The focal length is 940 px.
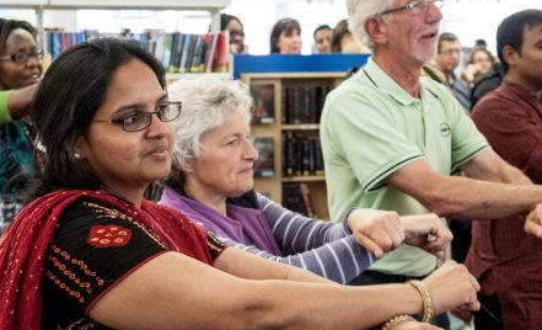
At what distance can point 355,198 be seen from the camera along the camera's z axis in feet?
7.95

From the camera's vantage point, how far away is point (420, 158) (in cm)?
225

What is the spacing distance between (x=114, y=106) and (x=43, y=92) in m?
0.12

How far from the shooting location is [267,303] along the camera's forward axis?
1.24 metres

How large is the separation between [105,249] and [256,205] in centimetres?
104

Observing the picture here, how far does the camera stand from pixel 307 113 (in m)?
6.46

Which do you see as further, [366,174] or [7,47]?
[7,47]

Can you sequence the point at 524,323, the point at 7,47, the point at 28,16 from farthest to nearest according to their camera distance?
the point at 28,16 → the point at 7,47 → the point at 524,323

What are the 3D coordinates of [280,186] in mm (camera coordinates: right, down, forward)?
(67, 146, 6378)

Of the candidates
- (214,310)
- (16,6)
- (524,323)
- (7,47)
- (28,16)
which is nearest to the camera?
(214,310)

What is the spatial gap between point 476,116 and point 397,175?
940 mm

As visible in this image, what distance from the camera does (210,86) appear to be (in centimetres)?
212

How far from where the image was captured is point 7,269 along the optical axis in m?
1.32

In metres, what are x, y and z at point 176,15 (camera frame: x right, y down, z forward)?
(-1.72, -2.72, 17.20)

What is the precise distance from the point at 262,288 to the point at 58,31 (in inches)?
177

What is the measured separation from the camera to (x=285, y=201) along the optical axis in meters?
6.41

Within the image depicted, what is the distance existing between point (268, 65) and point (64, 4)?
1620 mm

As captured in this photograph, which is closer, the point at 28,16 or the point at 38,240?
the point at 38,240

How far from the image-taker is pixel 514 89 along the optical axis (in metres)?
3.01

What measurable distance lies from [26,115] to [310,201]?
3.39m

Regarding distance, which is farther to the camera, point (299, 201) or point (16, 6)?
point (299, 201)

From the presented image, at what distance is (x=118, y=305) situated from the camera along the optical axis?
1224mm

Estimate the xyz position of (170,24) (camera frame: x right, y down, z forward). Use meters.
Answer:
(-1.90, -2.65, 17.77)
